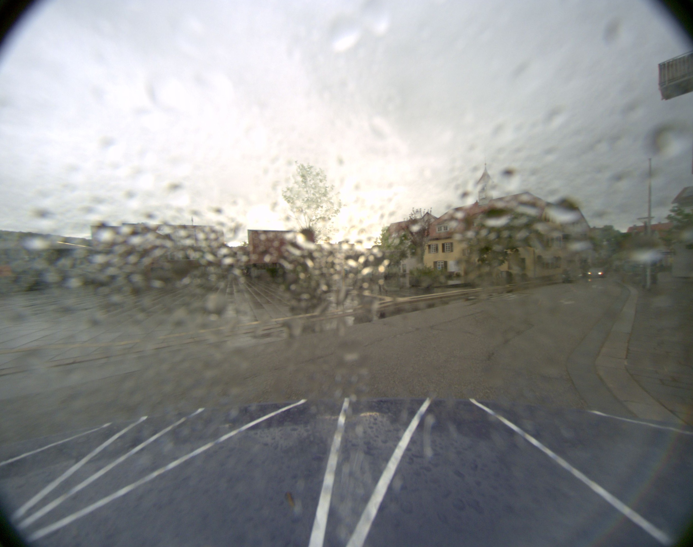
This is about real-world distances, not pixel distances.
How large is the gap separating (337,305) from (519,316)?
24.7 feet

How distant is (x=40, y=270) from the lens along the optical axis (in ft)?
103

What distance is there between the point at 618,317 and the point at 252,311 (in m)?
13.6

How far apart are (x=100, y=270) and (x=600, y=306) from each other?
204 feet

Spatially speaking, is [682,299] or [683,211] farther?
[683,211]

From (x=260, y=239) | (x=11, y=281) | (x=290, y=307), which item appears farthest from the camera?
(x=260, y=239)

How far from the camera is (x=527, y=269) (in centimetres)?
3146

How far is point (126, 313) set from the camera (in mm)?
10013

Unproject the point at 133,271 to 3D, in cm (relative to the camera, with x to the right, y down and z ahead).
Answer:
(-3836, -90, 4361)

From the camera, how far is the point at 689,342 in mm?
5506

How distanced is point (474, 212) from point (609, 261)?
147 feet

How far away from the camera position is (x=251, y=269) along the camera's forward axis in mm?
60928

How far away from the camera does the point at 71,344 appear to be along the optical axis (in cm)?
601

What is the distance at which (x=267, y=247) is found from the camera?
50.8 meters

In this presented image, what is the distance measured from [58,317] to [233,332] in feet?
25.4

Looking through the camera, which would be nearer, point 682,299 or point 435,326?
point 435,326

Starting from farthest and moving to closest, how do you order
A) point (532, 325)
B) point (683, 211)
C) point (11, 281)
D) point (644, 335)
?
point (683, 211) > point (11, 281) > point (532, 325) > point (644, 335)

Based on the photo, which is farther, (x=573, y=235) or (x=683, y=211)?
(x=573, y=235)

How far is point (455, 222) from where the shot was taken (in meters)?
41.7

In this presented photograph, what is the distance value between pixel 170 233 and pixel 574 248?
105604mm

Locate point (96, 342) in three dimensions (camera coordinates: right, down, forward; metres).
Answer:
(-6.39, 1.68, 6.20)

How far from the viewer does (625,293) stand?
16224 mm

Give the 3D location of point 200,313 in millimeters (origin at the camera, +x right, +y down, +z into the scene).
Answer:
(-5991, 1531, 9863)
